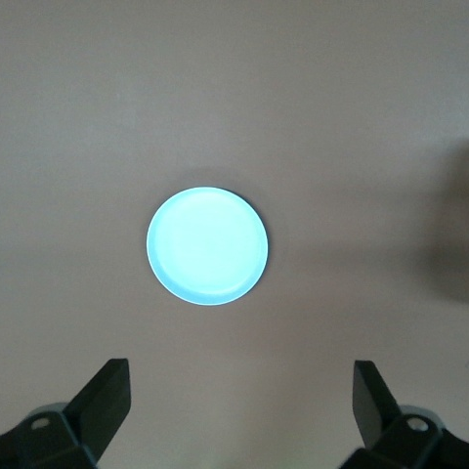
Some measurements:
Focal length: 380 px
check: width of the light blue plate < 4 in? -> No
